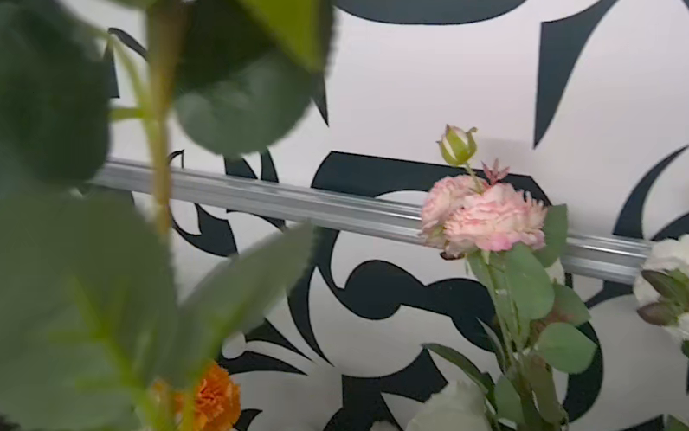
> depth of the surface at (581, 89)
Give it in cm. Just the number.
50.3
> Is it the surface at (443, 40) or the surface at (344, 149) that's closer to the camera?
surface at (443, 40)
> The surface at (585, 96) and the surface at (653, 414): which one is nearer to the camera?
surface at (585, 96)
> The surface at (667, 223): more than 32 cm from the lens or not?
Yep
> Depth reading at the surface at (268, 186)? Give it in cm. Just the number.
71.9
